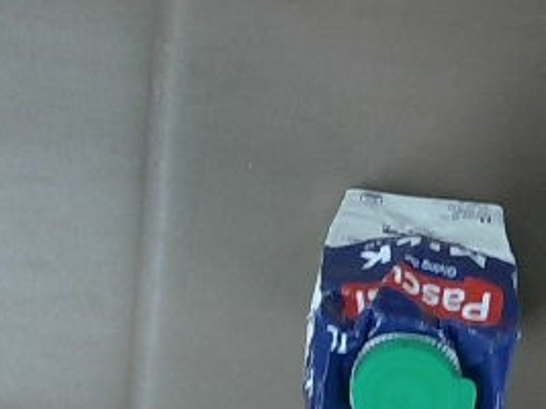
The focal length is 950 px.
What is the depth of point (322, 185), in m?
0.444
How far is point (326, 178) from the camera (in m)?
0.443
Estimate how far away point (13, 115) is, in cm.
43.9
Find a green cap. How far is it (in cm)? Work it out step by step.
Position in the image: (410, 391)
Edge pixels: (350, 391), (475, 391)
Size in pixels = 475 − 350 = 125 px
Physical size ≈ 3.5 cm
Distance = focal length × physical size ÷ size in pixels = 950 × 3.5 ÷ 125 = 26.6 cm
